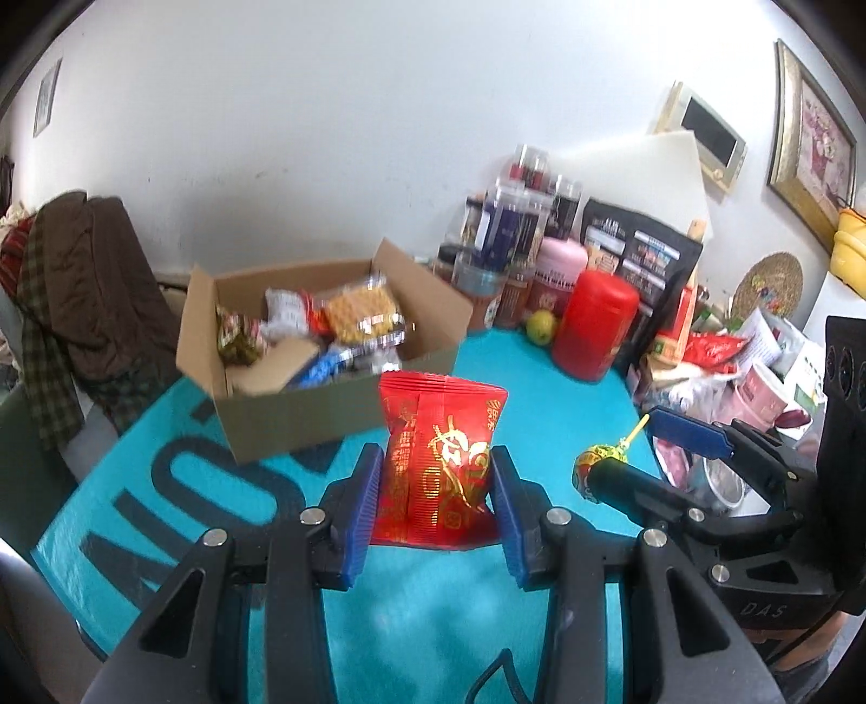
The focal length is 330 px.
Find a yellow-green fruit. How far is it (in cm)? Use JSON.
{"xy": [542, 325], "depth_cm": 50.2}
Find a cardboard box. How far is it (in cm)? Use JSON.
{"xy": [320, 347], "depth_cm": 37.6}
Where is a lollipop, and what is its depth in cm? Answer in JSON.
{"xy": [592, 456], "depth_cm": 12.7}
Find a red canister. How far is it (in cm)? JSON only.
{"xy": [596, 325], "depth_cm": 41.3}
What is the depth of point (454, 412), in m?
0.119
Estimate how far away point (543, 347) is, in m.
0.526
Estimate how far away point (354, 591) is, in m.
0.200
